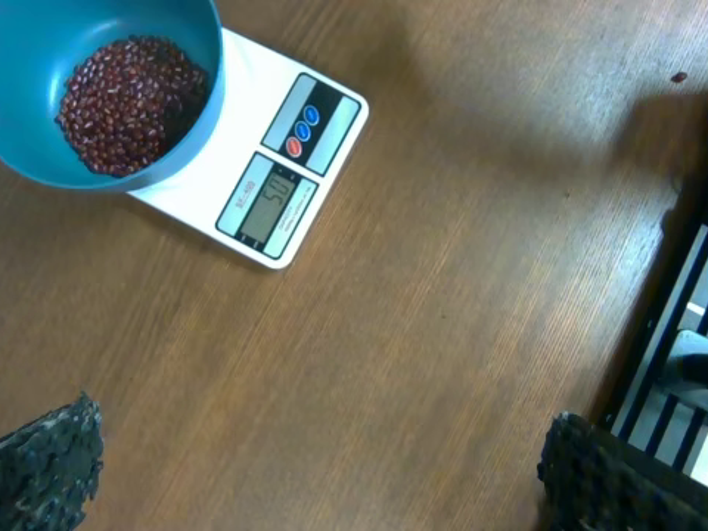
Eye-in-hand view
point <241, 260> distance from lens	0.376 m
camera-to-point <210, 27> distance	0.325 m
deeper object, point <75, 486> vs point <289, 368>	point <289, 368>
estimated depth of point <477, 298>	0.374 m
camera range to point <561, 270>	0.378 m
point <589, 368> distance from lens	0.368 m
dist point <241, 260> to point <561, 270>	0.249 m
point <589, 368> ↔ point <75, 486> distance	0.365 m
